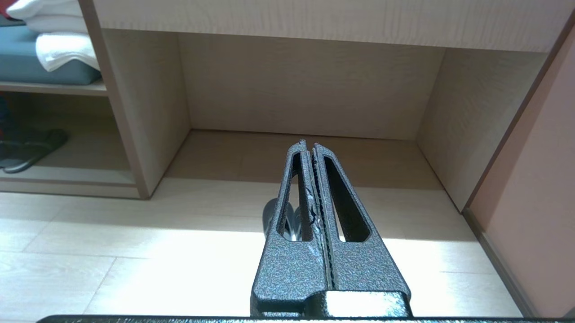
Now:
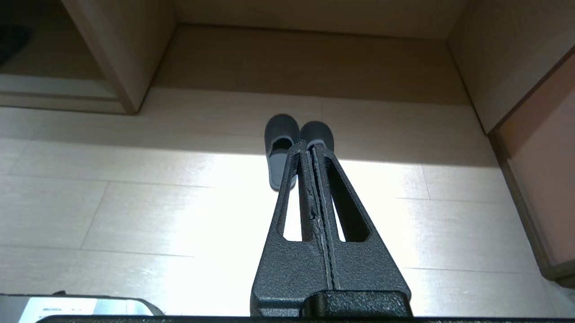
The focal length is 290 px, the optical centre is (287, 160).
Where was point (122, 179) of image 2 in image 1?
[129, 255]
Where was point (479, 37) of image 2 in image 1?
[438, 135]
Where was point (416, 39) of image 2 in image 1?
[390, 139]
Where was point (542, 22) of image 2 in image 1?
[478, 121]
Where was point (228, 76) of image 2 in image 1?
[231, 169]
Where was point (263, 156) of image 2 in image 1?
[260, 234]
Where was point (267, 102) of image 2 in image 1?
[265, 189]
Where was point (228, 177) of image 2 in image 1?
[227, 253]
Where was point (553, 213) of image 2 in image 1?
[531, 278]
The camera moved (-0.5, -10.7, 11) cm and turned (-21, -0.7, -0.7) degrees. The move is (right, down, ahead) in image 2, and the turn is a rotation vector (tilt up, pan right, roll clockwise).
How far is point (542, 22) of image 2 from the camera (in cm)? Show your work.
Match in image 1: (478, 121)
Lens distortion: small
With the camera's turn undone = (478, 121) rotated by (21, 0.7, 0.7) degrees = (509, 3)
Disparity in x = 509 − 542 = -33 px
Pixels from centre = 509 − 287 = 222 px
Depth = (focal length × move right − pixels from centre × move ahead) ÷ disparity = (290 × (-0.5) − 222 × 11) ÷ (-33) = (-145 − 2442) ÷ (-33) = -2587 ÷ (-33) = 78.4 cm
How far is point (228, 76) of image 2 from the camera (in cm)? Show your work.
Match in image 1: (231, 169)
Lens distortion: small
With the camera's turn undone = (231, 169) rotated by (21, 0.7, 0.7) degrees = (232, 58)
Disparity in y = 58 − 76 = -18 px
Pixels from centre = 58 − 160 = -102 px
Depth = (focal length × move down − pixels from centre × move ahead) ÷ disparity = (290 × (-10.7) − (-102) × 11) ÷ (-18) = (-3103 − (-1122)) ÷ (-18) = -1981 ÷ (-18) = 110.1 cm
